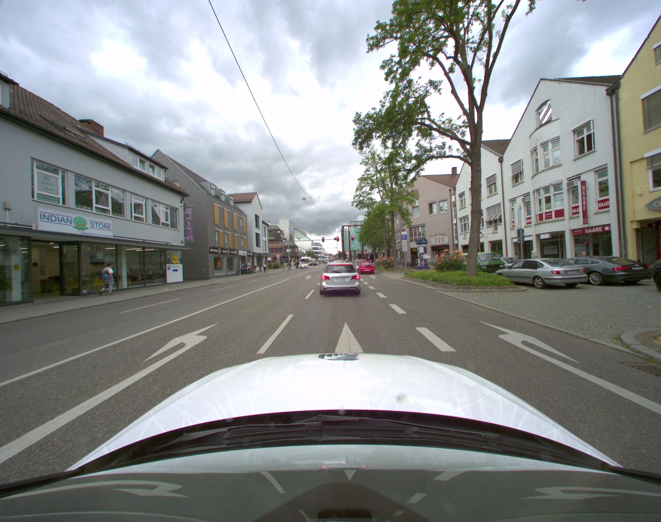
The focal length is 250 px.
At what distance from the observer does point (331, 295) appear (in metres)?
10.8

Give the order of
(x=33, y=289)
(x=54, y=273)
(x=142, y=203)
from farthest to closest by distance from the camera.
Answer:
(x=54, y=273)
(x=142, y=203)
(x=33, y=289)

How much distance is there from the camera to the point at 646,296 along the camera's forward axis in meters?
8.52

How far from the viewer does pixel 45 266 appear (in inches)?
653

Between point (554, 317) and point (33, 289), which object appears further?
point (33, 289)

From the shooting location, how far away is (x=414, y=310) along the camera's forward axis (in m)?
7.45

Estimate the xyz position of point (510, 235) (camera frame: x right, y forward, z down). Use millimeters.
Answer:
(17885, 25231, -2439)

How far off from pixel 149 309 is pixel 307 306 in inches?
222

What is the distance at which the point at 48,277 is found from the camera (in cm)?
1674

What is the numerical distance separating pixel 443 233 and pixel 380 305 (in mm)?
36903

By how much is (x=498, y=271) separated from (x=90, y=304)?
20.8 m

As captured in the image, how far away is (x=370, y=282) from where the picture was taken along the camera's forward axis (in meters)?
17.4

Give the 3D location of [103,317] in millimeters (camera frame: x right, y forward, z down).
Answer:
(-7176, 7655, 1768)

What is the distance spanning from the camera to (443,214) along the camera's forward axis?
40789 millimetres

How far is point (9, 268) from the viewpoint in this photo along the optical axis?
10.9m

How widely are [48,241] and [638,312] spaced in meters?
23.8

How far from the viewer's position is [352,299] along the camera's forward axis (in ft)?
31.9

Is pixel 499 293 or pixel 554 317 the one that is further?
pixel 499 293

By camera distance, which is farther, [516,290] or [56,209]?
[56,209]

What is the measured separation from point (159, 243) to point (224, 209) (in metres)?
12.0

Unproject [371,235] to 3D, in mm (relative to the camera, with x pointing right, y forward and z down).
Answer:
(5996, 40634, -3948)

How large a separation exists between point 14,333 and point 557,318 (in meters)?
13.4

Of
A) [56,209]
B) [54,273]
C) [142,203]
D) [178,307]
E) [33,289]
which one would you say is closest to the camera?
[178,307]
